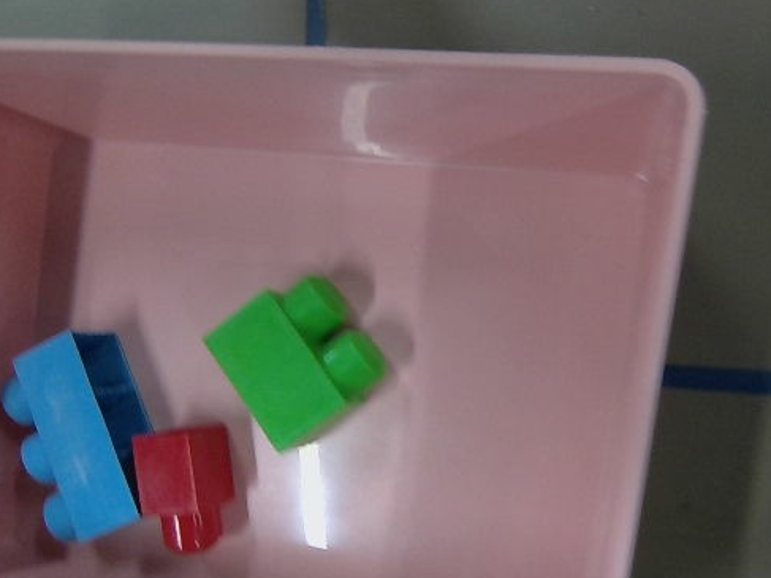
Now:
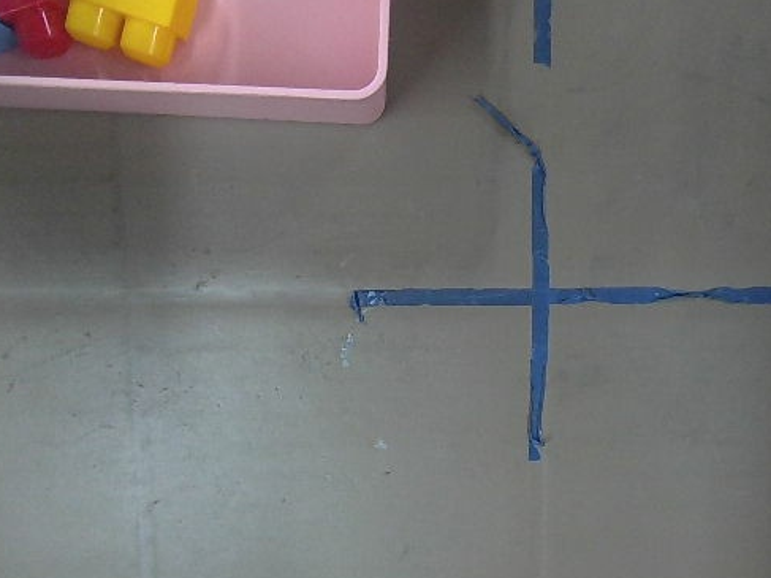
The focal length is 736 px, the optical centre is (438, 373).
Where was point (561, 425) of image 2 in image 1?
out of view
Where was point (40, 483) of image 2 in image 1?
out of view
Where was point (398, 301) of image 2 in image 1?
out of view
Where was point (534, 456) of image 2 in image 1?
out of view
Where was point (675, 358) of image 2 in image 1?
out of view
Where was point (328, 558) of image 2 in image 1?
out of view
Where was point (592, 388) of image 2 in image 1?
out of view
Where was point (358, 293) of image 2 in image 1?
out of view
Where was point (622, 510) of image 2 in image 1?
out of view
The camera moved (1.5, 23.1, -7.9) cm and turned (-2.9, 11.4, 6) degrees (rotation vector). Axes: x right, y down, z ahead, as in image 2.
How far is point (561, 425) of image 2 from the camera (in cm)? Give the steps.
In image 1: out of view, so can't triangulate
Depth ≈ 45.7 cm
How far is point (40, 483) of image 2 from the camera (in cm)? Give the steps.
In image 1: out of view, so can't triangulate
Depth ≈ 46.3 cm
